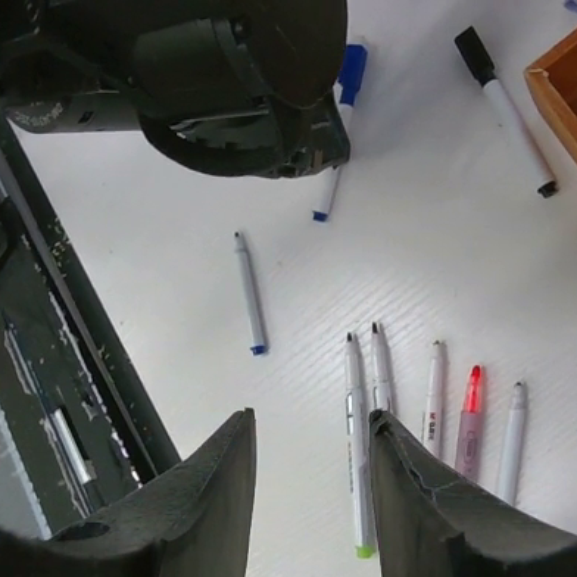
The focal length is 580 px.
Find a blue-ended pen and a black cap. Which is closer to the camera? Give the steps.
Blue-ended pen: at (356, 55), depth ~ 34.3 cm
Black cap: at (468, 43), depth ~ 31.1 cm
Depths: 31.1 < 34.3
Answer: black cap
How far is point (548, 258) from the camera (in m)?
0.298
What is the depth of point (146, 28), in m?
0.152
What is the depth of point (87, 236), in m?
0.479
